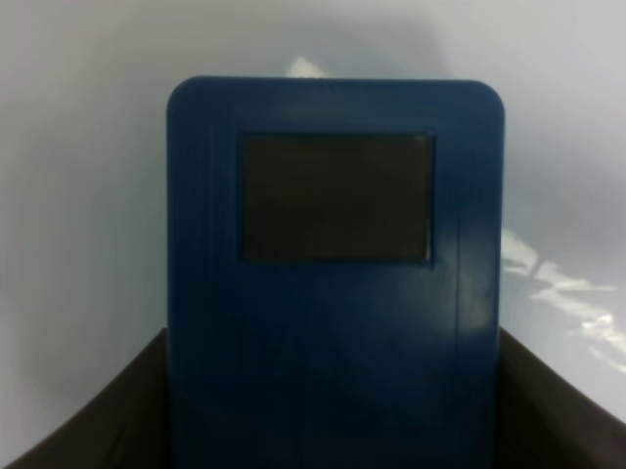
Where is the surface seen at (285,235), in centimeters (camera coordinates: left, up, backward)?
(0.5, 0.0, -10.3)

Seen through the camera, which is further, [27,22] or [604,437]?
[27,22]

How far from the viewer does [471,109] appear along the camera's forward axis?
0.104 m

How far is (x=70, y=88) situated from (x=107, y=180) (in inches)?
0.93

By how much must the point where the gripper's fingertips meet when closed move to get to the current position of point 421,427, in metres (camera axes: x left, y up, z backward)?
(-0.016, -0.004, 0.013)

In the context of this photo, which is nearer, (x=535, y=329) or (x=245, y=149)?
(x=245, y=149)

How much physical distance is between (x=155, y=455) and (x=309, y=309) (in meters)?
0.038

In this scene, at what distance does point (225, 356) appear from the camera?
0.104m

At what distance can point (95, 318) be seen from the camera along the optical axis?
0.496ft

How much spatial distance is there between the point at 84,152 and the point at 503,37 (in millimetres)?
106

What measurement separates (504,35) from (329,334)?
3.51 inches

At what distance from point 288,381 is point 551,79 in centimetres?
9.8

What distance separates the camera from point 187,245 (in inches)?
4.05

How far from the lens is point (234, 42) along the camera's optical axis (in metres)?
0.146

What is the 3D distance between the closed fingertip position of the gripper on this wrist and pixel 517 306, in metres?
0.058

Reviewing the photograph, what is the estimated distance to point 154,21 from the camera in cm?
14.6

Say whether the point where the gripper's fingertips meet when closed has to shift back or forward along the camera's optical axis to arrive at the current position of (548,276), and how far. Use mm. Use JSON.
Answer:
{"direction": "forward", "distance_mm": 29}

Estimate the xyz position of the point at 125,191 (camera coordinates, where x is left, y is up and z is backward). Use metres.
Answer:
(0.047, 0.011, -0.149)

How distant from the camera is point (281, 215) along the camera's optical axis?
103 mm

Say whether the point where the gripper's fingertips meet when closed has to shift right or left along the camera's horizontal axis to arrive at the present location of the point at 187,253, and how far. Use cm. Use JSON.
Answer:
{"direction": "left", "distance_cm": 2.5}

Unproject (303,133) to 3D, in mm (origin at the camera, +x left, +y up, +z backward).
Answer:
(2, 18, -103)

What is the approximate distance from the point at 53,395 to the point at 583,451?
0.124 metres

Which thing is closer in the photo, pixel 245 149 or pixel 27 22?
pixel 245 149

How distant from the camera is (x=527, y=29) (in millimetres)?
146

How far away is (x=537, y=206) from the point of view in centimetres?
14.8
